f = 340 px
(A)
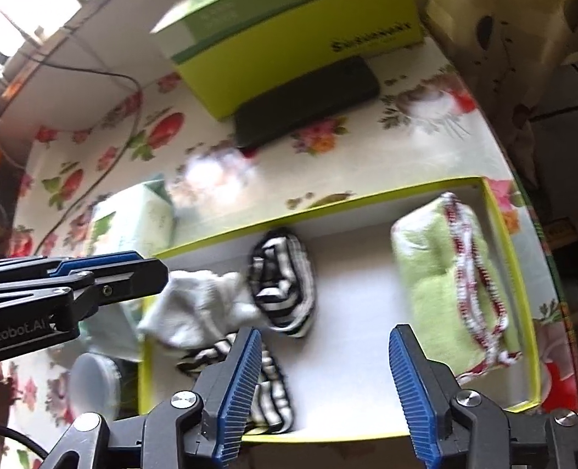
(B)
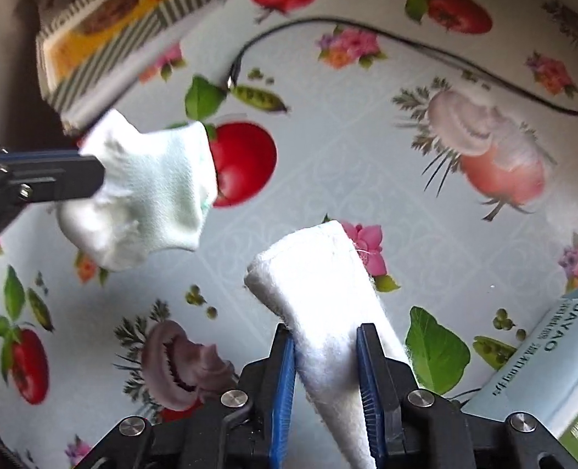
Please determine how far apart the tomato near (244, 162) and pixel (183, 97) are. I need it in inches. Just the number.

3.7

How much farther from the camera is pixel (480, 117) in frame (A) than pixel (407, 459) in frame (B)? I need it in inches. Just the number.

7.4

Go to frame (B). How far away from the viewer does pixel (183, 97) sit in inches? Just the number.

10.1

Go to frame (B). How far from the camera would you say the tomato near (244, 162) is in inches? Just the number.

8.9

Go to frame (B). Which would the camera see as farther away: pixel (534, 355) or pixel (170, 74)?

pixel (170, 74)

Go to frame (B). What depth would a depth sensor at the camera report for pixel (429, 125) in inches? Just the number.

8.2

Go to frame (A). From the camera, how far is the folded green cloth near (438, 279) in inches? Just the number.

7.3

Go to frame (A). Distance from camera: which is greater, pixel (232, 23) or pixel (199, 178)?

pixel (199, 178)

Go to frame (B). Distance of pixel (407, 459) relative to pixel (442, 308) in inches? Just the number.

5.0

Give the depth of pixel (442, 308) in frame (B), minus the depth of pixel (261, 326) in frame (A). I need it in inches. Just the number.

-2.6

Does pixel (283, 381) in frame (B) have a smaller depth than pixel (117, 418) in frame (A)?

Yes.

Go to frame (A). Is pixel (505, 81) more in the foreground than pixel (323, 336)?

No.

